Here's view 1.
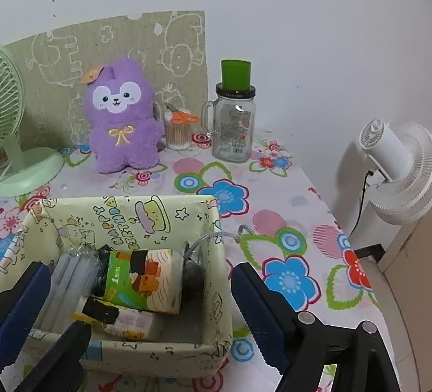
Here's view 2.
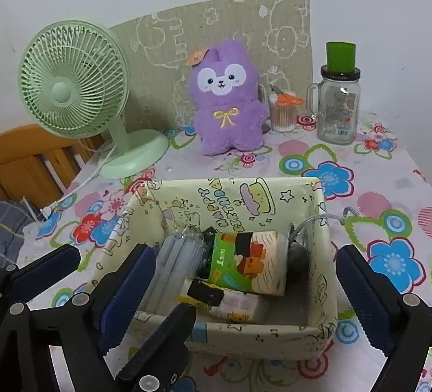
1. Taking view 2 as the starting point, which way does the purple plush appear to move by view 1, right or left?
left
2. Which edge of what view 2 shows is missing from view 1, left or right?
left
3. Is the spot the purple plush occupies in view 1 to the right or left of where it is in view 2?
left
